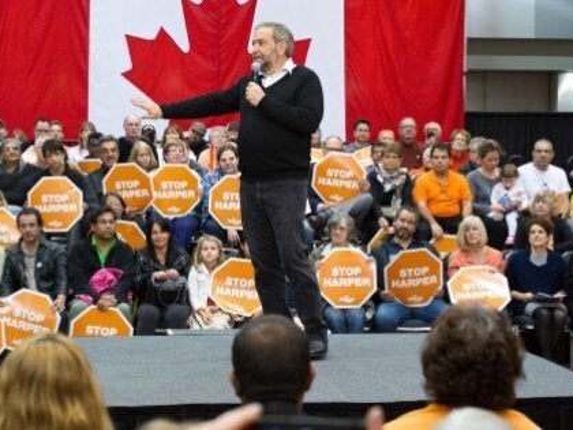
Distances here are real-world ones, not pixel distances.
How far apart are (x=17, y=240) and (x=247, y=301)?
1893 millimetres

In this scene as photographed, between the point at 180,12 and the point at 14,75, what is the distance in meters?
2.01

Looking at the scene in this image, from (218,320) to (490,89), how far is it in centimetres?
1210

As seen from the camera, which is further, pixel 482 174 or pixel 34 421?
pixel 482 174

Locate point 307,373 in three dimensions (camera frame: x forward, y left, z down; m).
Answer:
(3.13, -0.05, 0.38)

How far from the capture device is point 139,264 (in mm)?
9449

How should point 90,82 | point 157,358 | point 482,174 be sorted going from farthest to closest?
point 90,82, point 482,174, point 157,358

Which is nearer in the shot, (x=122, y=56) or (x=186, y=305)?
(x=186, y=305)

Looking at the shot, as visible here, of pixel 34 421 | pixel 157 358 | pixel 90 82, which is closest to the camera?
pixel 34 421

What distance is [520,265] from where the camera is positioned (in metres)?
9.67

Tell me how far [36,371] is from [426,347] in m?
0.94

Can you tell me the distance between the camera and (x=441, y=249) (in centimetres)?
1021

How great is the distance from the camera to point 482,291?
9.24 meters

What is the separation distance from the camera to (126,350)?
6.67 meters

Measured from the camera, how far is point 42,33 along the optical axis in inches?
570

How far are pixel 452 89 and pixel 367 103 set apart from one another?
995 millimetres

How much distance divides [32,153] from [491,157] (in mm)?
4204

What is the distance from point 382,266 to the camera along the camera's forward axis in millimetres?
9521

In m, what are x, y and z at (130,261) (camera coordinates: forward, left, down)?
(9.34, 1.14, 0.34)

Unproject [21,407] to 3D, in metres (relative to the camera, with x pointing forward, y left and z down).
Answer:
(2.78, 0.58, 0.42)

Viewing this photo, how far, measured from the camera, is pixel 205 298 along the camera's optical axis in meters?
9.30

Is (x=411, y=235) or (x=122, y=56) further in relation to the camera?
(x=122, y=56)

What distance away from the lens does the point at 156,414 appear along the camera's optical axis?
16.5 feet
